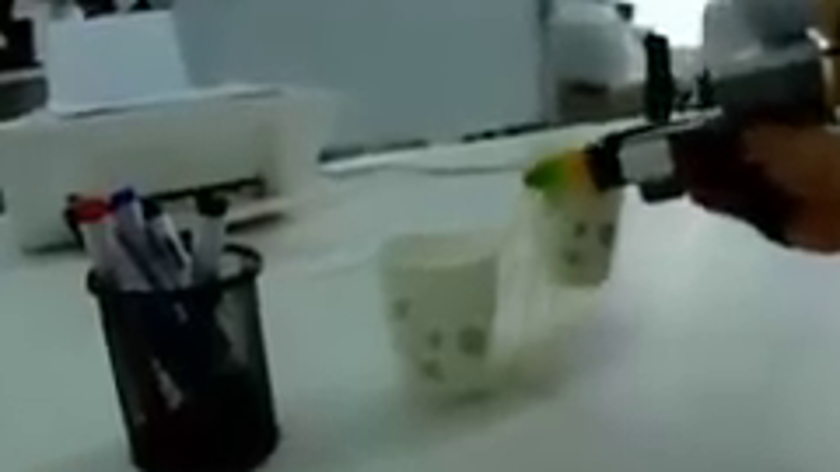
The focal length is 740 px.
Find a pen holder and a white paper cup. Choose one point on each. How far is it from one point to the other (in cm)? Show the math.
Pen holder: pixel (187, 347), depth ≈ 30.5 cm
White paper cup: pixel (442, 277), depth ≈ 37.7 cm
Difference across the image ≈ 11.4 cm
Depth difference = 37.7 - 30.5 = 7.2 cm
Straight-line distance = √(difference across the image² + depth difference²) = √(11.4² + 7.2²) = 13.5 cm
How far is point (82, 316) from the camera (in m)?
0.541
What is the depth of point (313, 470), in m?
0.331
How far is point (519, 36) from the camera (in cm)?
165.3
